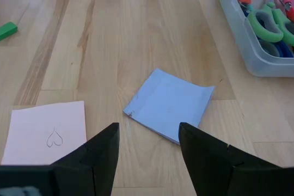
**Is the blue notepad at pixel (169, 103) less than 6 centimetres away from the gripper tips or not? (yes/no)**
no

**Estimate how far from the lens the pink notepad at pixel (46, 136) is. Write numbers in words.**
seventeen centimetres

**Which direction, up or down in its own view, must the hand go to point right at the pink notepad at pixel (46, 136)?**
down

